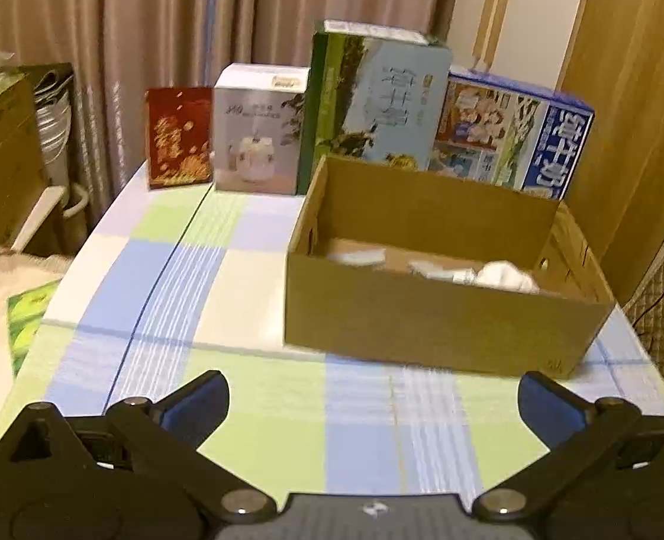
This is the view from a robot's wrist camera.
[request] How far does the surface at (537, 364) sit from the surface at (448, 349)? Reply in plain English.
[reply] The surface at (537, 364) lies at a distance from the surface at (448, 349) of about 109 mm.
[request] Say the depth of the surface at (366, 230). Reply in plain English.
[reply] The surface at (366, 230) has a depth from the camera of 615 mm.
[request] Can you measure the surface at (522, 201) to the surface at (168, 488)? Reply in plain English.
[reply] The distance separating the surface at (522, 201) and the surface at (168, 488) is roughly 577 mm.
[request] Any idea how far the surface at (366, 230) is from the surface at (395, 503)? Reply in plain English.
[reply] Measured in 3D, the distance from the surface at (366, 230) to the surface at (395, 503) is 564 mm.
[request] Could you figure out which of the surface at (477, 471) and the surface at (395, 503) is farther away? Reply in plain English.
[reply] Seen from the camera, of the surface at (477, 471) and the surface at (395, 503) the further one is the surface at (477, 471).
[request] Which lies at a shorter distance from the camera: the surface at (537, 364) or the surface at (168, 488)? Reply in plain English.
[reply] Between the surface at (537, 364) and the surface at (168, 488), the one that comes first in depth is the surface at (168, 488).
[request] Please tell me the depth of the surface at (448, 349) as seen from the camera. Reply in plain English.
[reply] From the viewpoint of this photo, the surface at (448, 349) is 446 mm away.
